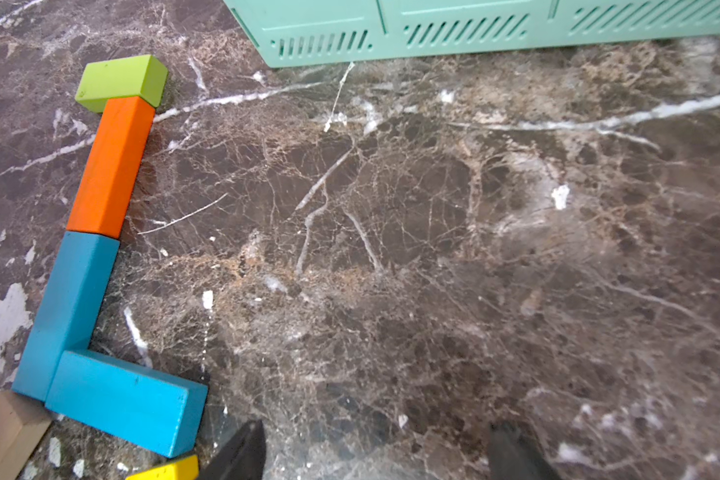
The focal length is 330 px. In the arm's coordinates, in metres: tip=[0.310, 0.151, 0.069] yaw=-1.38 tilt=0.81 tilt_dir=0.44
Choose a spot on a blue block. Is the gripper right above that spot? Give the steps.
Blue block: pixel (65, 321)
Where the gripper would land: (407, 414)
Error right in the image ≈ -0.195 m
Error up in the image ≈ 0.041 m
Image right, in the arm's axes = (cos(yaw), sin(yaw)) = (cos(-1.38), sin(-1.38)) = (0.190, -0.982)
Image up, in the arm's axes = (-sin(yaw), cos(yaw)) = (0.982, 0.190)
Move = error right * image right + error up * image up = -0.195 * (0.190, -0.982) + 0.041 * (0.982, 0.190) = (0.003, 0.199) m
New position = tip + move = (0.310, 0.151) + (0.003, 0.199) = (0.313, 0.350) m
Length of the move = sqrt(0.003^2 + 0.199^2) = 0.199 m
Lined up (within 0.02 m)? 0.199 >= 0.02, so no
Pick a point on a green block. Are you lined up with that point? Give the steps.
Green block: pixel (133, 76)
Where the gripper would land: (407, 414)
Error right in the image ≈ -0.178 m
Error up in the image ≈ 0.193 m
Image right, in the arm's axes = (cos(yaw), sin(yaw)) = (cos(-1.38), sin(-1.38)) = (0.190, -0.982)
Image up, in the arm's axes = (-sin(yaw), cos(yaw)) = (0.982, 0.190)
Move = error right * image right + error up * image up = -0.178 * (0.190, -0.982) + 0.193 * (0.982, 0.190) = (0.156, 0.211) m
New position = tip + move = (0.310, 0.151) + (0.156, 0.211) = (0.466, 0.362) m
Length of the move = sqrt(0.156^2 + 0.211^2) = 0.262 m
Lined up (within 0.02 m)? 0.262 >= 0.02, so no
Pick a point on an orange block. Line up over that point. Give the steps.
Orange block: pixel (97, 215)
Where the gripper would land: (407, 414)
Error right in the image ≈ -0.184 m
Error up in the image ≈ 0.100 m
Image right, in the arm's axes = (cos(yaw), sin(yaw)) = (cos(-1.38), sin(-1.38)) = (0.190, -0.982)
Image up, in the arm's axes = (-sin(yaw), cos(yaw)) = (0.982, 0.190)
Move = error right * image right + error up * image up = -0.184 * (0.190, -0.982) + 0.100 * (0.982, 0.190) = (0.063, 0.200) m
New position = tip + move = (0.310, 0.151) + (0.063, 0.200) = (0.373, 0.351) m
Length of the move = sqrt(0.063^2 + 0.200^2) = 0.210 m
Already lined up (within 0.02 m)? 0.210 >= 0.02, so no
